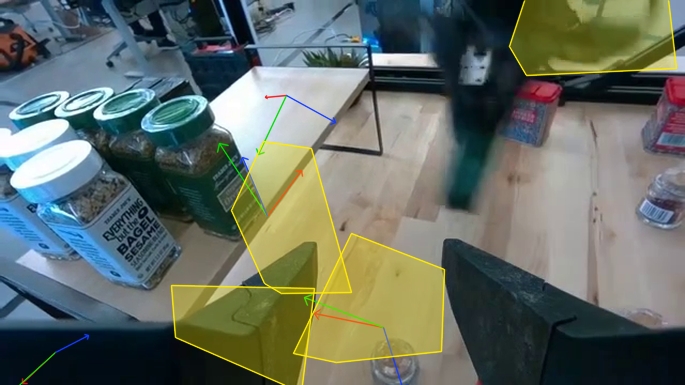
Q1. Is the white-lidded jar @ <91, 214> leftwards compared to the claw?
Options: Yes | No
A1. Yes

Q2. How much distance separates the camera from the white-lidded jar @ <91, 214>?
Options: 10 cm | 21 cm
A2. 21 cm

